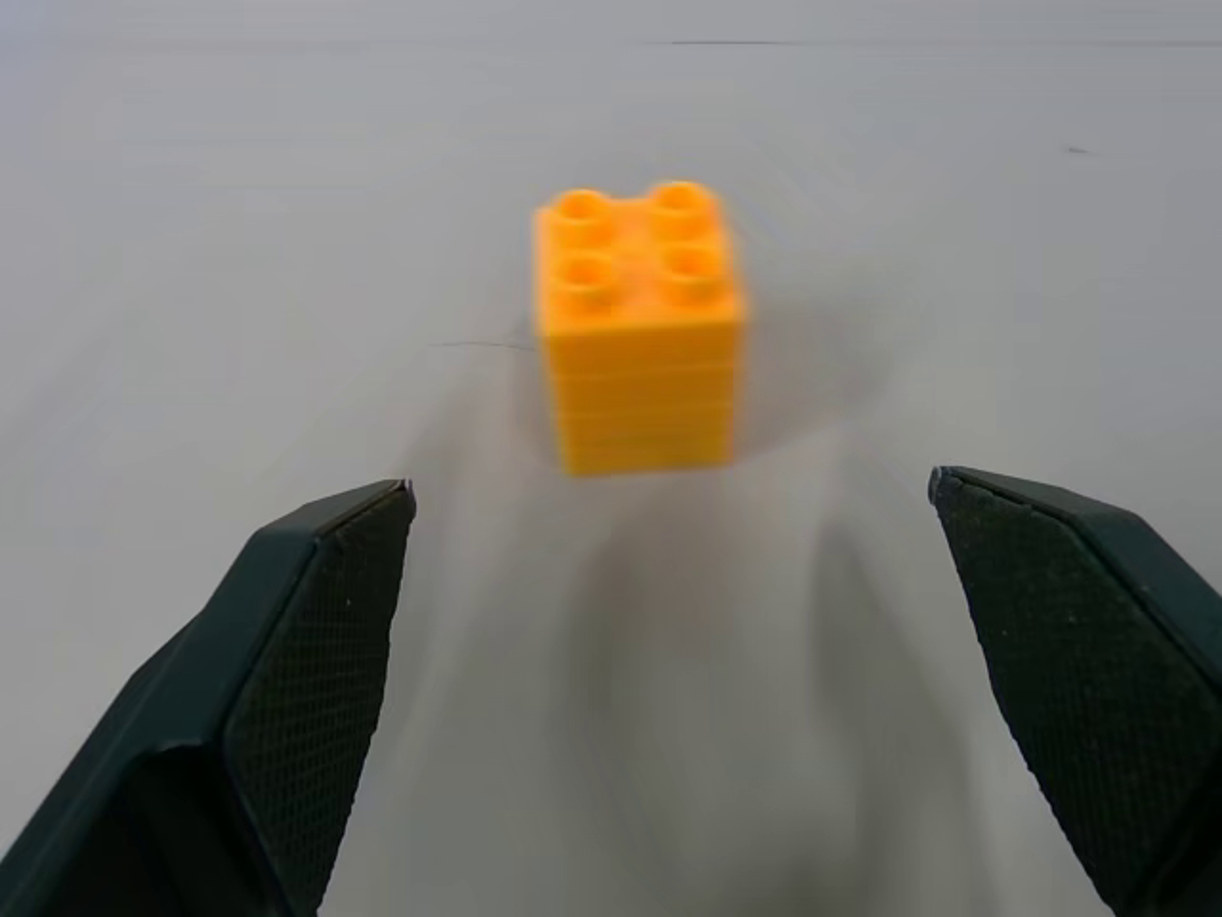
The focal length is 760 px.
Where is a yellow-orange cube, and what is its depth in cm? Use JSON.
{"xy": [638, 325], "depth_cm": 11.1}
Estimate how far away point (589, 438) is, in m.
0.13
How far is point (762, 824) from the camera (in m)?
0.10
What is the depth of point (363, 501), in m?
0.09
